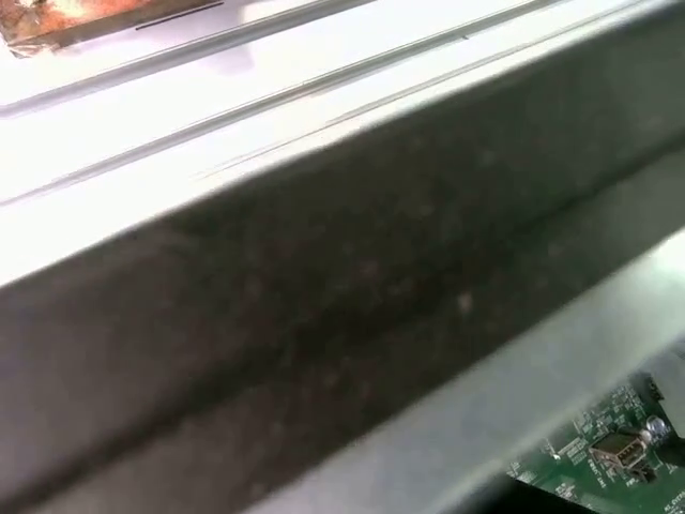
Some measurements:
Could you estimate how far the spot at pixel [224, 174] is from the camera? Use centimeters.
19 cm.
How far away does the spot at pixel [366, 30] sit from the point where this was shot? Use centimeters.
22 cm.
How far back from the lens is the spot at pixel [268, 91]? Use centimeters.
21 cm.
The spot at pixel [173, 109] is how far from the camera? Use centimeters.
20 cm.
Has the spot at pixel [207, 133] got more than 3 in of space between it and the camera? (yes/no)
Yes.
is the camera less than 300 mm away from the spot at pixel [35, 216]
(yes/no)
Yes.
